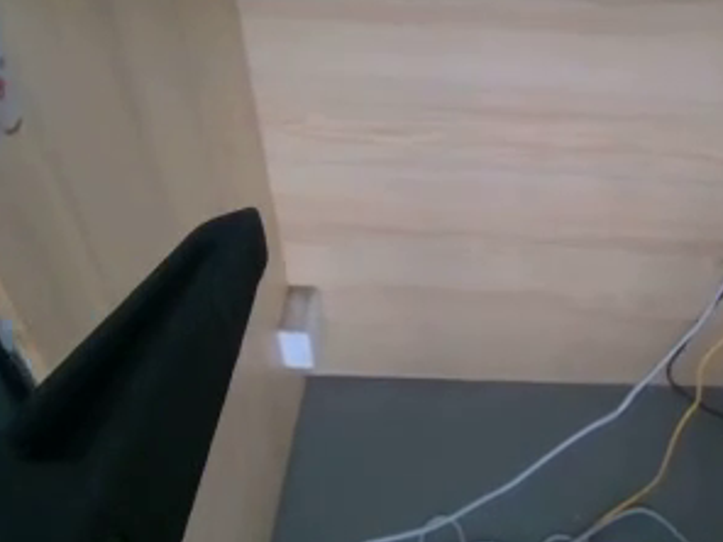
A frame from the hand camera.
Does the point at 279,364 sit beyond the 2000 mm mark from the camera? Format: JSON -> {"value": false}
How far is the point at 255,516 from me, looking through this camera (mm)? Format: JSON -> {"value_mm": 1081}
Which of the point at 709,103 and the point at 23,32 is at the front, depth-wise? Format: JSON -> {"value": "point at 23,32"}
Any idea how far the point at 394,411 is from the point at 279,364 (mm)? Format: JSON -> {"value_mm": 221}
